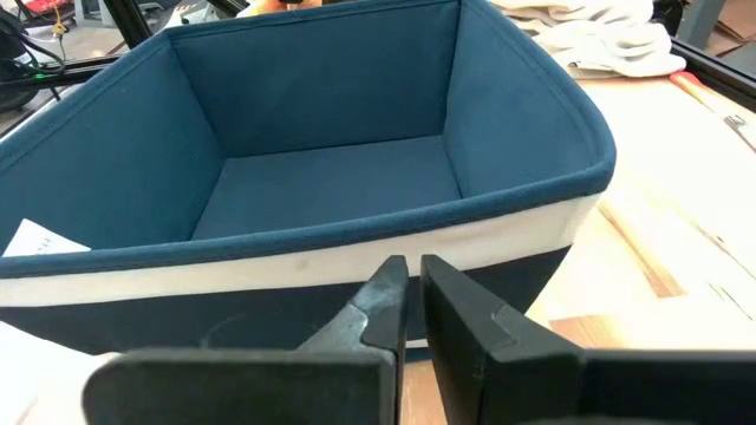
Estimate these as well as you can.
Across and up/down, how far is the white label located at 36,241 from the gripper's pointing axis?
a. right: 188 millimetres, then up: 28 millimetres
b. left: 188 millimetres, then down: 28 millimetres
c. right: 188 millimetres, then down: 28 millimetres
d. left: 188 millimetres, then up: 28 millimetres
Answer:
b
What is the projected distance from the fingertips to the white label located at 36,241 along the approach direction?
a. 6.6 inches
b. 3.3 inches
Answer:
b
